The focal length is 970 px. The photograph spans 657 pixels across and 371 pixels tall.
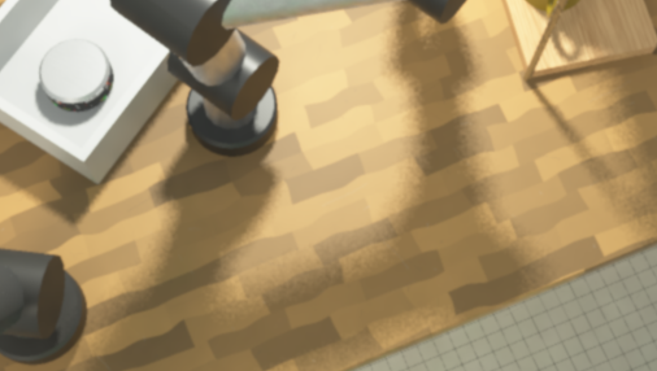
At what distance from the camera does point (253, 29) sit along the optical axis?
3.970ft

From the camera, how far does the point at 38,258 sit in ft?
3.135

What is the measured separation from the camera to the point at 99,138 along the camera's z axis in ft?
3.537

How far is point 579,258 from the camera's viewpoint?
111.5 centimetres

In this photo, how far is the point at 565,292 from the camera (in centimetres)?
172.3

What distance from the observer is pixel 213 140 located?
1121 mm

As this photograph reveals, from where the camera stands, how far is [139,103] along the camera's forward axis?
112.0 cm

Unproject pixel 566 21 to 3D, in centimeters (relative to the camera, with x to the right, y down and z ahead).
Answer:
(29.0, -20.0, 119.8)

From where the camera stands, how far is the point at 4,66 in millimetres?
1186

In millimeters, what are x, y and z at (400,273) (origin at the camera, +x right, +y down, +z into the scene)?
(82, 100, 1107)

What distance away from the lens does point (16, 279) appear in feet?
3.052

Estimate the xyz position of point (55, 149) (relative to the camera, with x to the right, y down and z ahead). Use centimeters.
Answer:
(-31.4, -4.1, 110.9)
